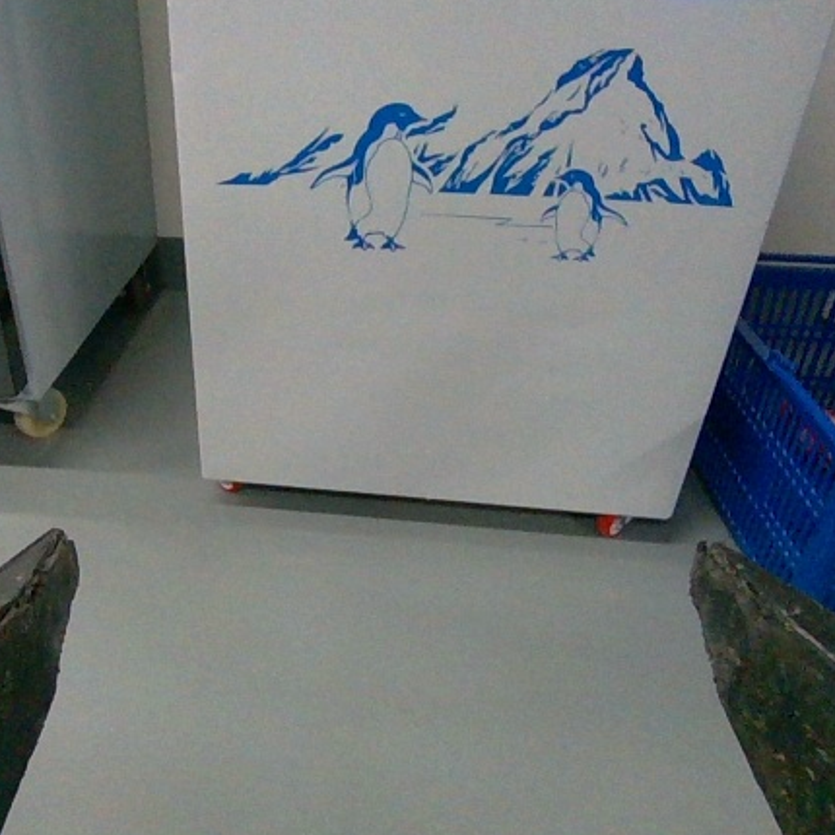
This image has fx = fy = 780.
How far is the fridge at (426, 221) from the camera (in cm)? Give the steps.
Physical span ≈ 49.2 cm
Edges: (183, 221), (766, 221)
Apparent span = 766 - 183 = 583 px
Distance from the camera = focal length × physical span / apparent span = 780 × 49.2 / 583 = 65.8 cm
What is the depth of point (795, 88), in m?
0.578
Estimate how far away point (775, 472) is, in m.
0.758
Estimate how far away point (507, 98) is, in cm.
60.0
